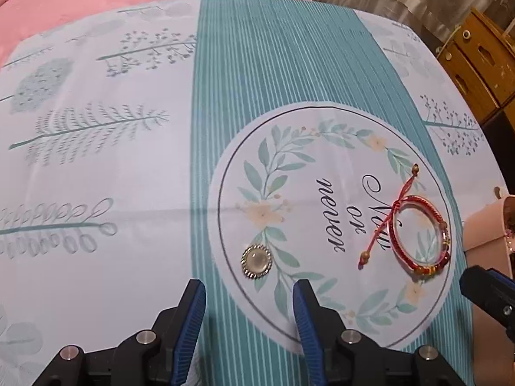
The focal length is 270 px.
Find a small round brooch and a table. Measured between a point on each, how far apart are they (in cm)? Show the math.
Small round brooch: at (256, 261), depth ≈ 16.0 cm
Table: at (84, 166), depth ≈ 16.9 cm
Difference in the image plane ≈ 14.3 cm
Depth difference = 16.9 - 16.0 = 0.9 cm
Distance = sqrt(difference in the image plane^2 + depth difference^2) = sqrt(14.3^2 + 0.9^2) = 14.3 cm
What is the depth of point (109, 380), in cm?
6.2
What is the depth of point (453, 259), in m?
0.175
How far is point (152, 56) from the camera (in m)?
0.217
